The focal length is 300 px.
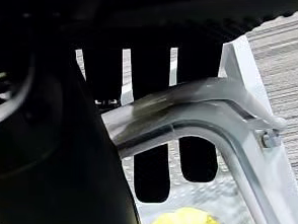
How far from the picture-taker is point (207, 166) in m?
0.13

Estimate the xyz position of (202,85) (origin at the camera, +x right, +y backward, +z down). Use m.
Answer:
(0.017, -0.099, -0.008)

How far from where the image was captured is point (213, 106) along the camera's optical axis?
0.325ft

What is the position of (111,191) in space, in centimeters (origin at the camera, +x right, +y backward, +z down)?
(-0.8, -6.7, 1.8)

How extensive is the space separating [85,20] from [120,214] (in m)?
0.04

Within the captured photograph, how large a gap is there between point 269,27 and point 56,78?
113.3cm

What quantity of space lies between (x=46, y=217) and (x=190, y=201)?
368 mm

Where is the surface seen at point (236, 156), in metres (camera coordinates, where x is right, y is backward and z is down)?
(0.028, -0.101, 0.015)

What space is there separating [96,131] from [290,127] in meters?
0.78

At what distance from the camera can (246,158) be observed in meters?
0.10

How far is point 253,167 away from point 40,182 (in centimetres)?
7.2

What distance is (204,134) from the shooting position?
0.10 metres

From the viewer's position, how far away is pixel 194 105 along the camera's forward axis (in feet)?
0.32

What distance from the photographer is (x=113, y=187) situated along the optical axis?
6.8cm

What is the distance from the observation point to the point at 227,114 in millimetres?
100

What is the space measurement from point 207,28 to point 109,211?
4.6 centimetres

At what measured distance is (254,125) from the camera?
0.342 ft

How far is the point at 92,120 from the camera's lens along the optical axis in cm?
6.0
